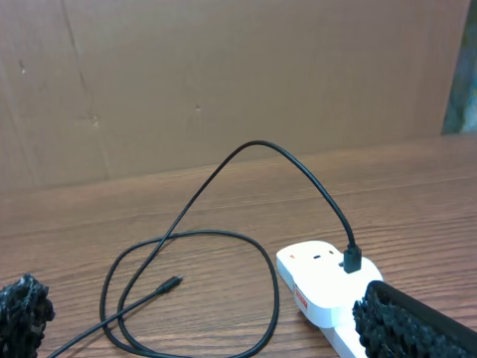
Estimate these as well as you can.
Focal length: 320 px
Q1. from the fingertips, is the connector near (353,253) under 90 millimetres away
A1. no

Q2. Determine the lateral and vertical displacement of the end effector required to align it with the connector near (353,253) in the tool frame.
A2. 115 millimetres right, 90 millimetres down

